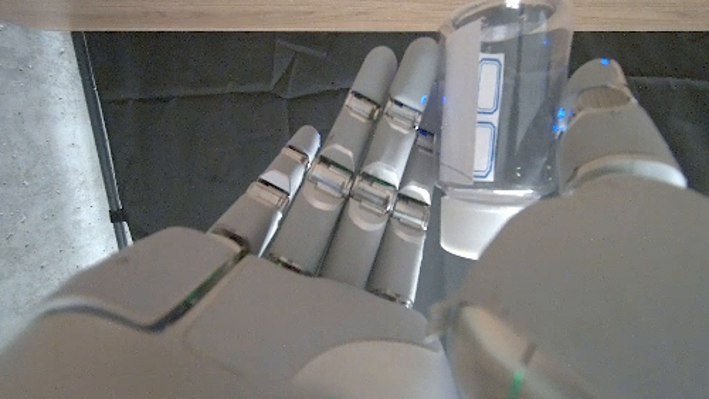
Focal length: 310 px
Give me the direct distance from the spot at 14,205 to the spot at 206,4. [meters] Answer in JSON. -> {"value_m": 0.457}
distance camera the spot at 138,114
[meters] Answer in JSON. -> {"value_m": 0.637}
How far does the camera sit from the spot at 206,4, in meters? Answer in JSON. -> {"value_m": 0.456}
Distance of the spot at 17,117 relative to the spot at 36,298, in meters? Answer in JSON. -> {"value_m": 0.295}
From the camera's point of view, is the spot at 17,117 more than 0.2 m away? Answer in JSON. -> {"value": true}
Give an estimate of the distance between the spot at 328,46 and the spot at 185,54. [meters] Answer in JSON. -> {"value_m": 0.272}
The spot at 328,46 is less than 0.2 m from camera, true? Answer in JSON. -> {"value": false}
